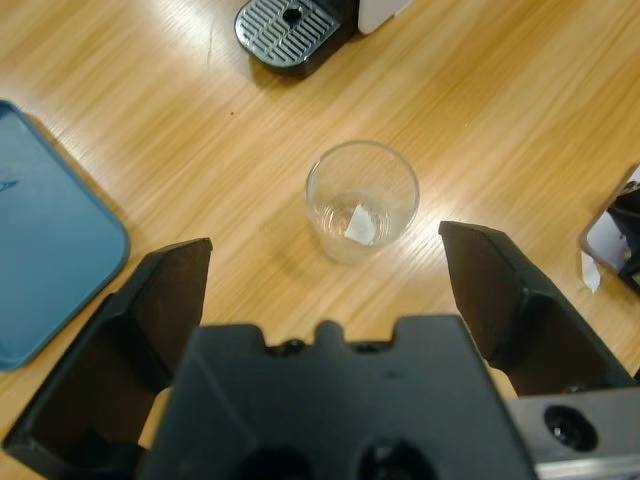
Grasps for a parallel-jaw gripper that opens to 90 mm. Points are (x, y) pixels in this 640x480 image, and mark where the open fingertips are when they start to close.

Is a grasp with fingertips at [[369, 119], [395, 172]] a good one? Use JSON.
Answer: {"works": false, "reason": "finger_hits_object"}

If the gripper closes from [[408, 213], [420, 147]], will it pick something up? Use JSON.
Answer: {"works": false, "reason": "finger_hits_object"}

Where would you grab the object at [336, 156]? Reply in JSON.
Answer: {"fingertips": [[308, 161], [423, 188]]}

